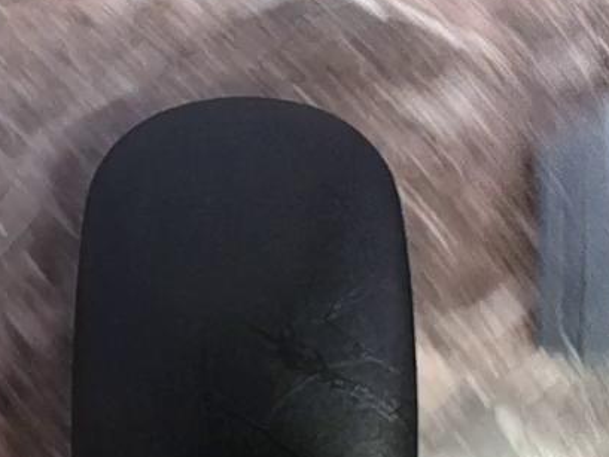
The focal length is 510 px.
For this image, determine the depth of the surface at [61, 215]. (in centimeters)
approximately 10.9 cm
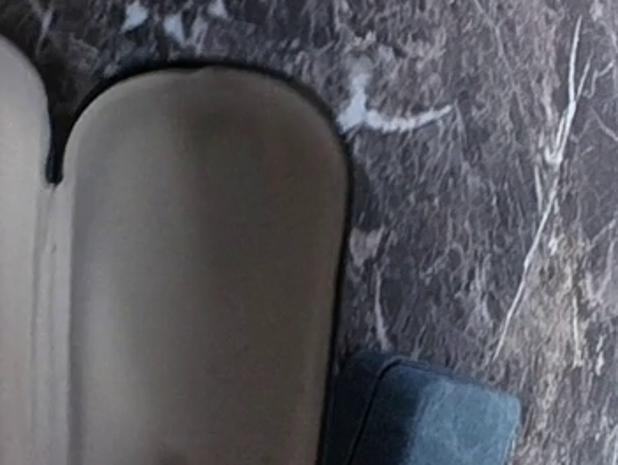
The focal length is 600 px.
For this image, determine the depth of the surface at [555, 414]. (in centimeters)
approximately 29.4 cm
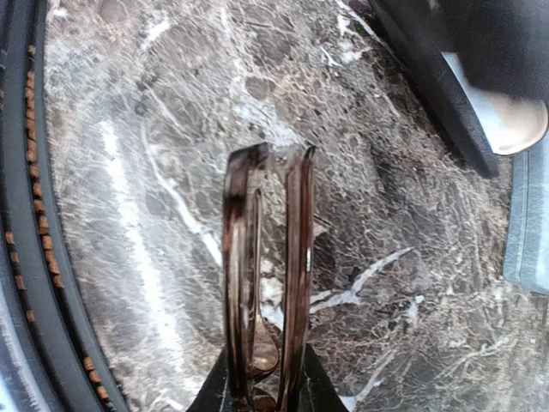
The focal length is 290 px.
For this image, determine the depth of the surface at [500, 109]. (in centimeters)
approximately 11.1 cm
